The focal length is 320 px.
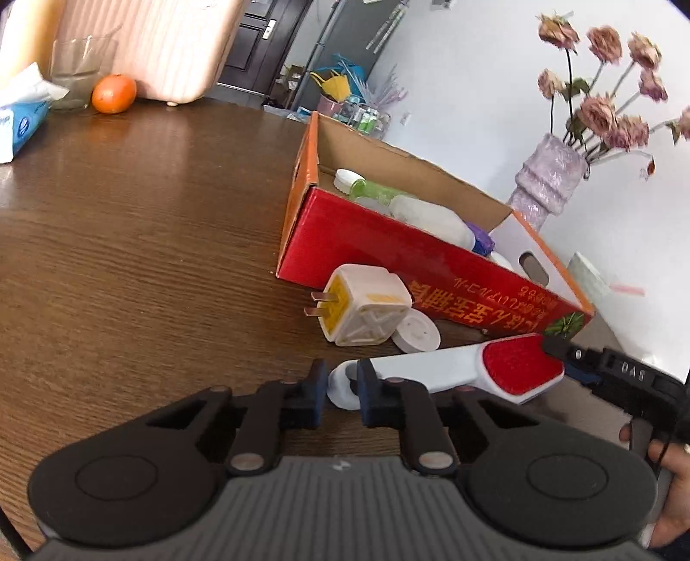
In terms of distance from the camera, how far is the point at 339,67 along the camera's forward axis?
7.325ft

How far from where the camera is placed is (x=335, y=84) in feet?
7.285

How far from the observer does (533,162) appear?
1.855 feet

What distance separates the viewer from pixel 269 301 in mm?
192

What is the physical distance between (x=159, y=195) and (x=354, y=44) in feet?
9.607

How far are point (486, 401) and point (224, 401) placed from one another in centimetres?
7.7

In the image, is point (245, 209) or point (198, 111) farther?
point (198, 111)

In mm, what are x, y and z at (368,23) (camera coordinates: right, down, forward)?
(217, -2326, 2109)

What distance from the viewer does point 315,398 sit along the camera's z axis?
9.7cm

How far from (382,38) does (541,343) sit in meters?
3.031

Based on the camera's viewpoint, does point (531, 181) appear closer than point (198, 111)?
No

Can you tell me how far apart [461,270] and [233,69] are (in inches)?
186.33

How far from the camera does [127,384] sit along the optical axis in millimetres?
116

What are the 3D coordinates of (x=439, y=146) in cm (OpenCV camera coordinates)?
(45.3, -67.1, 137.0)

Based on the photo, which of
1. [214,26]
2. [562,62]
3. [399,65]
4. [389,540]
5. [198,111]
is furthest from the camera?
[399,65]

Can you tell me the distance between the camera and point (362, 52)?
7.619 feet

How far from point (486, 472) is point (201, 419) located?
6.9cm

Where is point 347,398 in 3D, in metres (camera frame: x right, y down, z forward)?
(0.002, 0.054, 0.151)

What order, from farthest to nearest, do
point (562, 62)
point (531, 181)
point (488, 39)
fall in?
point (488, 39) > point (562, 62) > point (531, 181)

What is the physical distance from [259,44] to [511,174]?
411.7 centimetres

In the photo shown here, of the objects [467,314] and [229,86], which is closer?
[467,314]

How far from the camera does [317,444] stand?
139 millimetres

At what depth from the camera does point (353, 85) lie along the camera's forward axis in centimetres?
213.6
